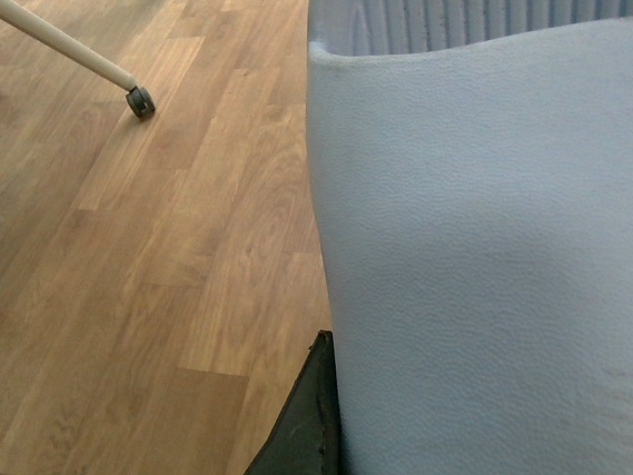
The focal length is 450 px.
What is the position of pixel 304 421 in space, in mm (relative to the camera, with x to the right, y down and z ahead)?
(-2, 26, 63)

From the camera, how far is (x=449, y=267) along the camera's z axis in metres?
0.065

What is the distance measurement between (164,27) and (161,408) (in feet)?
3.374

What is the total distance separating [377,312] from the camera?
0.220 ft

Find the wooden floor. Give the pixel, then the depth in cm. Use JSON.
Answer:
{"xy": [169, 269], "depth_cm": 67.5}

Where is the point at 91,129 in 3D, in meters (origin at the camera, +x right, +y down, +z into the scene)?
(-0.483, -0.232, 0.941)

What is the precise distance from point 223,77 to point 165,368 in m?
0.658

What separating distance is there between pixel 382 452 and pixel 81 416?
0.631 m

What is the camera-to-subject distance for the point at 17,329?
0.664 meters

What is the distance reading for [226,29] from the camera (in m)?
1.124

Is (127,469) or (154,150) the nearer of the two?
(127,469)

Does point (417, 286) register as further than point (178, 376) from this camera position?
No

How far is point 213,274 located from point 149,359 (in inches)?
5.85

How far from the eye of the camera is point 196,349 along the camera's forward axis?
59.0 centimetres

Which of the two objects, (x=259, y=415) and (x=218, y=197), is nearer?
(x=259, y=415)

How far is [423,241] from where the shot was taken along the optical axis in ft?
0.214

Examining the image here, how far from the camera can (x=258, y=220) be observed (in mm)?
698

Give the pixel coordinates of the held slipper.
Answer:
(481, 290)

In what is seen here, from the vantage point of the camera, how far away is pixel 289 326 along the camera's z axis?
1.926 feet
